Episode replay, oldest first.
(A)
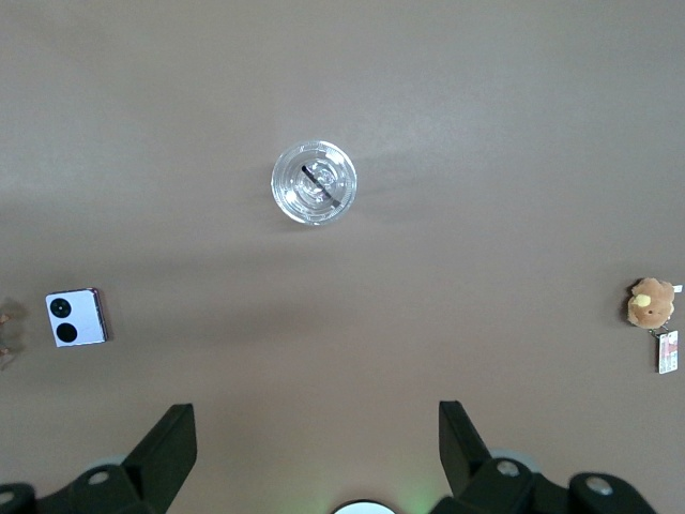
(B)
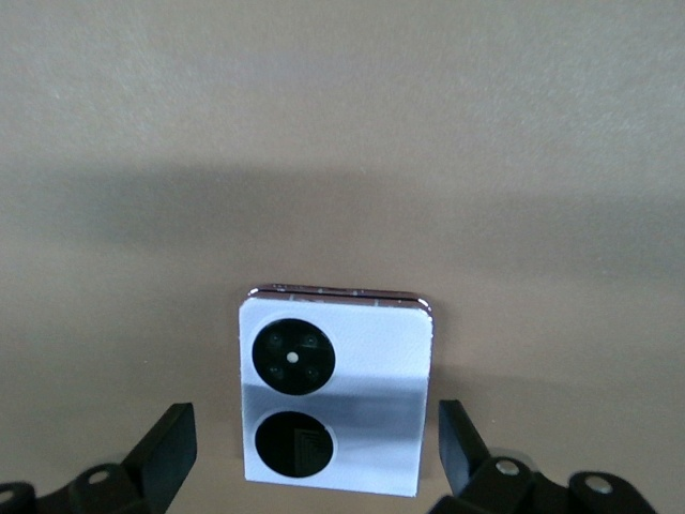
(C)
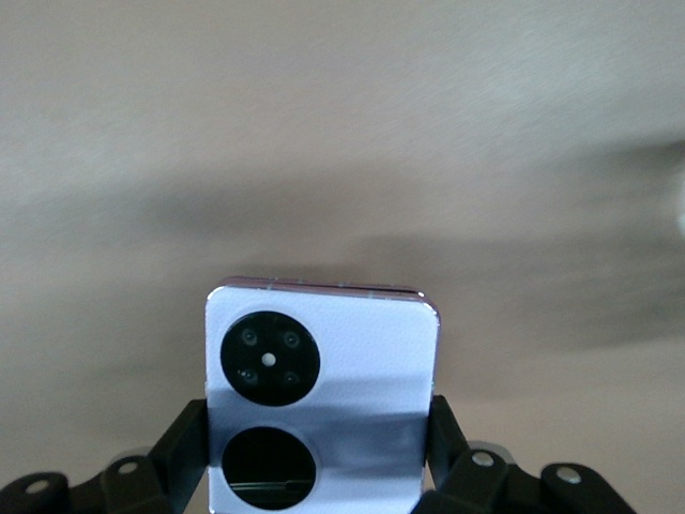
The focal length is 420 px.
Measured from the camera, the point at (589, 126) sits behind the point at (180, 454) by six centimetres.
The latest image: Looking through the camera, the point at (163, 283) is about twenty-one centimetres away.
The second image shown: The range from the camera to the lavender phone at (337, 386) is fifteen centimetres.
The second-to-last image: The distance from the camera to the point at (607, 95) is fourteen centimetres.
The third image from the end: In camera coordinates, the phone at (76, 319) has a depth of sixty-three centimetres.
